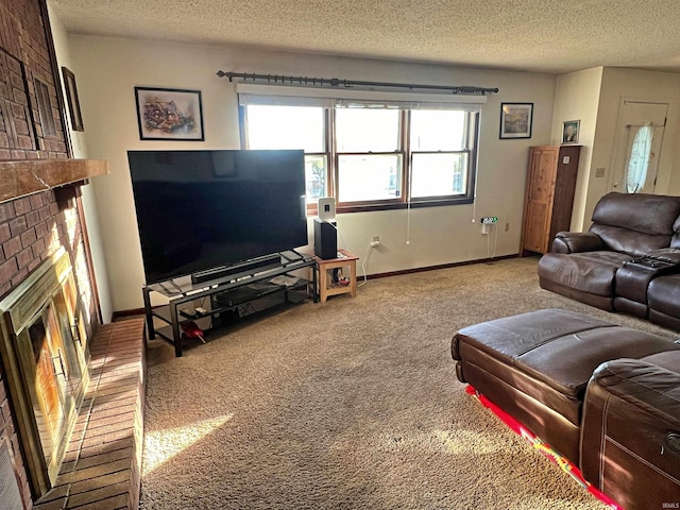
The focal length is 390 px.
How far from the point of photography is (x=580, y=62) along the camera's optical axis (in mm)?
4090

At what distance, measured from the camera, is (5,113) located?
1.45 meters

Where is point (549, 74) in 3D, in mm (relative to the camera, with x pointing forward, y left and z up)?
(4738, -2520, 2163)

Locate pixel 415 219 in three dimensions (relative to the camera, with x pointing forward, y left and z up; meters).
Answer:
(4.49, -0.86, 0.41)

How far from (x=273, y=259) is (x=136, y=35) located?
2025mm

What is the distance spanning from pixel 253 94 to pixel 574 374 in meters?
3.15

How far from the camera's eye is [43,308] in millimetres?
1531

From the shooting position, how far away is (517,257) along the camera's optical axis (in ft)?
17.0

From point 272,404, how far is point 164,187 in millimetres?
1598

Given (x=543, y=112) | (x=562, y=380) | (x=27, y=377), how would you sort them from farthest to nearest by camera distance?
(x=543, y=112)
(x=562, y=380)
(x=27, y=377)

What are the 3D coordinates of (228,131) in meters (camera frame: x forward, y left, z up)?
(3.51, 0.99, 1.10)

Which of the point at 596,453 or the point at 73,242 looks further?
the point at 73,242

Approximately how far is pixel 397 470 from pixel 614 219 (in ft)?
12.0

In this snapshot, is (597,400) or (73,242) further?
(73,242)

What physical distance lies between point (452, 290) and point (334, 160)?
1768mm

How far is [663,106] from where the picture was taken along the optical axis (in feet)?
15.7

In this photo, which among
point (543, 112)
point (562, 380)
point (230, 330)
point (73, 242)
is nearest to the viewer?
point (562, 380)

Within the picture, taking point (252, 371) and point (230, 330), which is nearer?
point (252, 371)

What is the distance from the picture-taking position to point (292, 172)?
341 cm

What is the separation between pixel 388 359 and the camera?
2.67 meters

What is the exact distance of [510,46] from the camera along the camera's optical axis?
136 inches

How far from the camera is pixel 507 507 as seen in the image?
154cm

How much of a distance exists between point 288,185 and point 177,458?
2.24 metres
